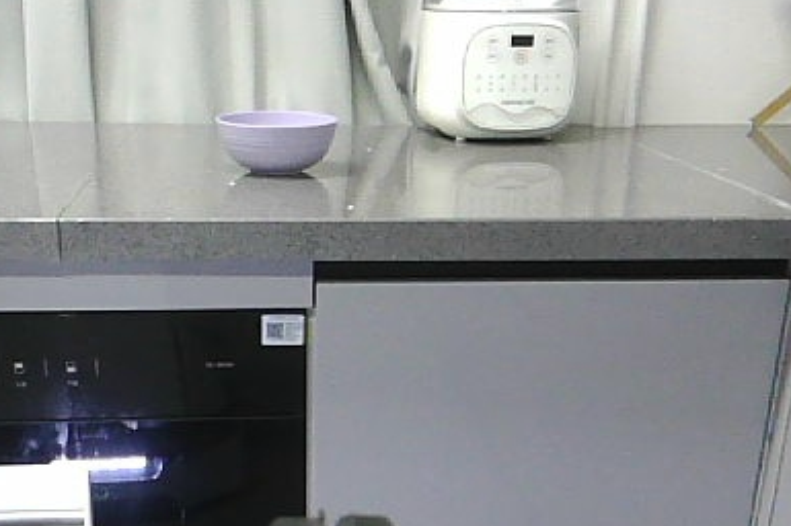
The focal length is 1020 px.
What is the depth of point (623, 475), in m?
1.045
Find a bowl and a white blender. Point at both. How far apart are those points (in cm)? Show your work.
Bowl: pixel (274, 142), depth ≈ 107.1 cm
White blender: pixel (496, 46), depth ≈ 129.7 cm
Gap in the image plane ≈ 31.6 cm
Depth gap = 129.7 - 107.1 = 22.6 cm
Straight-line distance = √(gap in the image plane² + depth gap²) = √(31.6² + 22.6²) = 38.8 cm
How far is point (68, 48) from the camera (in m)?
1.458
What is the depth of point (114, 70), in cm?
149.6
